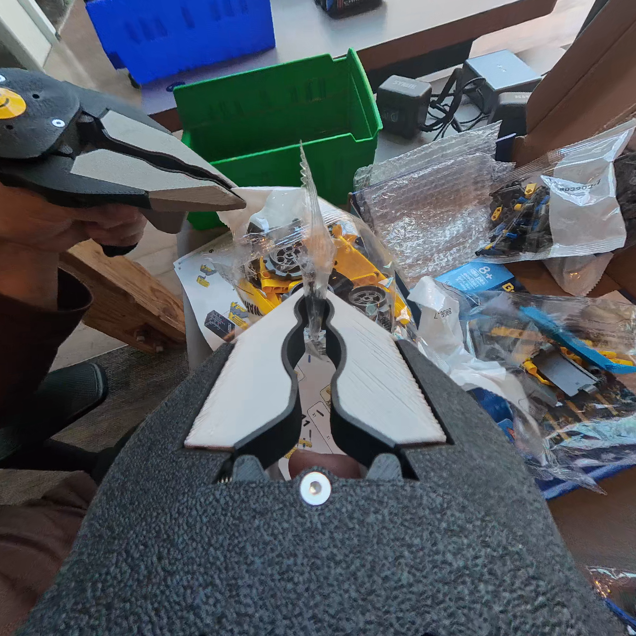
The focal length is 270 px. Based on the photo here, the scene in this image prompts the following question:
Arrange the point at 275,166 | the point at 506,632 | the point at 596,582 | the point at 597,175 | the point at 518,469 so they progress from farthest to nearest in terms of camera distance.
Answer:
the point at 275,166 > the point at 597,175 > the point at 596,582 > the point at 518,469 > the point at 506,632

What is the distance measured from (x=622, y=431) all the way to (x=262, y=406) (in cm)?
25.3

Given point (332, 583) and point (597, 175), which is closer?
point (332, 583)

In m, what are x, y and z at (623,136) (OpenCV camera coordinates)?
(0.262, -0.155, 0.229)

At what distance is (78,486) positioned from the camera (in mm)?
364

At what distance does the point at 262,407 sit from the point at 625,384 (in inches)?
12.12

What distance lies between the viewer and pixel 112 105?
18.3cm

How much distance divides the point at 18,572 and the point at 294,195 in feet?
1.39

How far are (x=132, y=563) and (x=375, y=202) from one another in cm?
33.2

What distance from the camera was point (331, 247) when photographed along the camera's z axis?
11.7 centimetres

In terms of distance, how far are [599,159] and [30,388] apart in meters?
0.61

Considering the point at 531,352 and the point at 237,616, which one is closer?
the point at 237,616

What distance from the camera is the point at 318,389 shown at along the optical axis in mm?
276

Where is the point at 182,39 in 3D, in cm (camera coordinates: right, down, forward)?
(-22.9, -47.2, 45.2)

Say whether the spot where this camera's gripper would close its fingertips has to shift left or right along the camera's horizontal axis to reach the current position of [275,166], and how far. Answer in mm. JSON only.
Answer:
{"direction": "left", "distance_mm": 51}

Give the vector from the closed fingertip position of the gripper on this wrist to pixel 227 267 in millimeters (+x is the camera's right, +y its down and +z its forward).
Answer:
(-70, -25, 54)

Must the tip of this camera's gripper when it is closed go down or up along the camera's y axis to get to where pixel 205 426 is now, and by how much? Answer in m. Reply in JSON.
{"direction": "down", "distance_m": 0.041}

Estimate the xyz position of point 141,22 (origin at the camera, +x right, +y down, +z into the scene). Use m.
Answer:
(-0.280, -0.470, 0.423)

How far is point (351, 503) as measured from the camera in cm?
4.9

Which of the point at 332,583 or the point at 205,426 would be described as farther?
the point at 205,426

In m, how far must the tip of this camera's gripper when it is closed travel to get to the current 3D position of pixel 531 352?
0.20

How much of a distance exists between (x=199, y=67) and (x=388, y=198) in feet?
1.56

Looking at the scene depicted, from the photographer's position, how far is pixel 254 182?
340 millimetres

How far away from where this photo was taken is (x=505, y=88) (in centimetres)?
41.0

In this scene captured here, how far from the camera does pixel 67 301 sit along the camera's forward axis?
0.959 ft

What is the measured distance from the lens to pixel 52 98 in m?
0.17

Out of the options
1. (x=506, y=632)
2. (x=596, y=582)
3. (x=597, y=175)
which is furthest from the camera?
(x=597, y=175)
